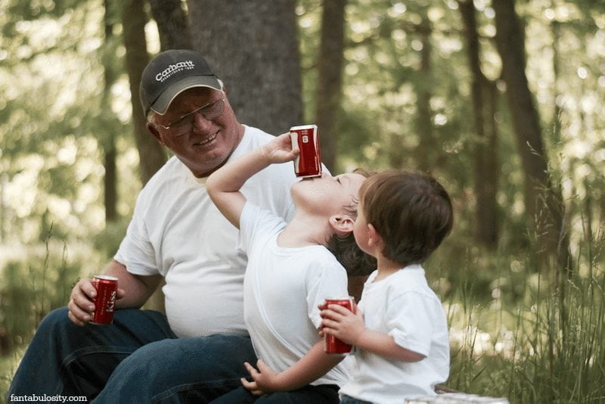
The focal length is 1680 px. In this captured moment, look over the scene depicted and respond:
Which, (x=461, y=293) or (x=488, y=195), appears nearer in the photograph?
(x=461, y=293)

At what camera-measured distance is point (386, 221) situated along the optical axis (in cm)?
483

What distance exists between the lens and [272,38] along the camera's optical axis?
29.2 ft

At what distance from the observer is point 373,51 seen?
71.0 feet

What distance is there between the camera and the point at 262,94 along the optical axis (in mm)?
8805

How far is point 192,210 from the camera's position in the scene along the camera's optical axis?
270 inches

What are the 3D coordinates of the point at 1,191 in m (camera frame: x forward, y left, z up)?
(30.98, 5.55, 0.19)

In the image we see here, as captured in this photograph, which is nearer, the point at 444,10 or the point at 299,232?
the point at 299,232

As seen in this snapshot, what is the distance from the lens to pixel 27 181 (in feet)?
86.9

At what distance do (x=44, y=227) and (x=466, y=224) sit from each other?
18.7 feet

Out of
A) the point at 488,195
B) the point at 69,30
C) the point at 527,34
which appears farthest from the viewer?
the point at 527,34

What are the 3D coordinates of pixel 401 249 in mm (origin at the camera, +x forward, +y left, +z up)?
(4865, -287, -137)

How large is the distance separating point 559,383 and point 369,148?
46.8 feet

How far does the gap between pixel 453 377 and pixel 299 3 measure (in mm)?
10847

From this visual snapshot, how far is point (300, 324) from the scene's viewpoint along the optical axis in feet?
17.9

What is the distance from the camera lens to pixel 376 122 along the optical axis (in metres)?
21.3

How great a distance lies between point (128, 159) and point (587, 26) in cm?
1464

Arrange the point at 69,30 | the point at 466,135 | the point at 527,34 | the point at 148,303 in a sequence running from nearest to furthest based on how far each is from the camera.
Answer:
the point at 148,303
the point at 69,30
the point at 466,135
the point at 527,34

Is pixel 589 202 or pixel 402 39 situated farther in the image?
pixel 402 39

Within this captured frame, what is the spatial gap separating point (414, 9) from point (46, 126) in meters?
4.50

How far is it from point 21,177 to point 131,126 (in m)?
10.3

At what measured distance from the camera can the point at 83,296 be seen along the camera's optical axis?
21.6 ft

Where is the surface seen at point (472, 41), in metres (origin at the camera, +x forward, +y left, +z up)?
(21.31, -2.15, 2.03)
